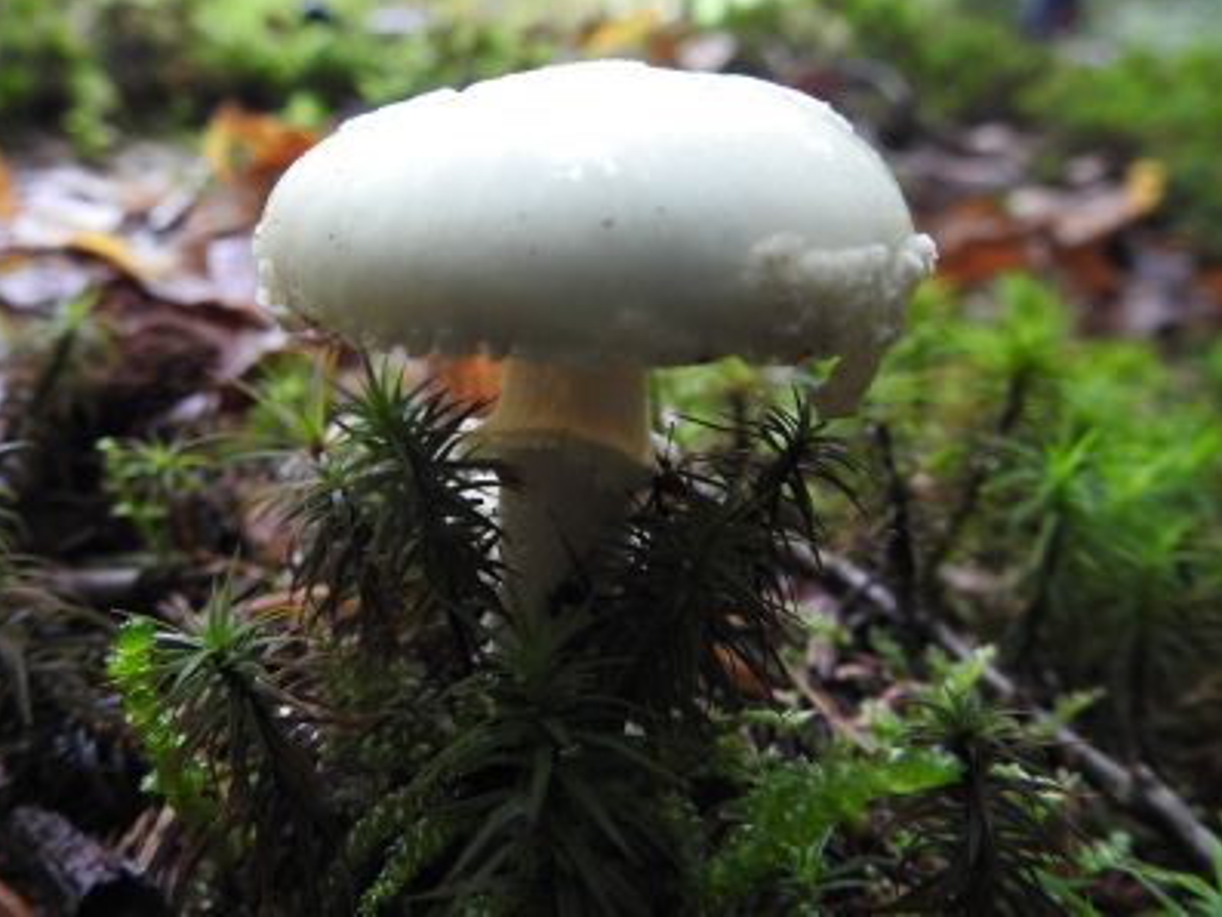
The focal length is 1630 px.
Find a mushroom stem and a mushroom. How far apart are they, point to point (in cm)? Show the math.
Mushroom stem: at (564, 466), depth ≈ 18.4 cm
Mushroom: at (595, 260), depth ≈ 14.9 cm
Gap in the image plane ≈ 2.2 cm
Depth gap = 18.4 - 14.9 = 3.5 cm
Distance = sqrt(gap in the image plane^2 + depth gap^2) = sqrt(2.2^2 + 3.5^2) = 4.1 cm
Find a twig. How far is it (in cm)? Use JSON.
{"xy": [1069, 740], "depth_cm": 20.3}
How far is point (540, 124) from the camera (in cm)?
15.6
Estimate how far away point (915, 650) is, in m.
0.230
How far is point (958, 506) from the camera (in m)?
0.246
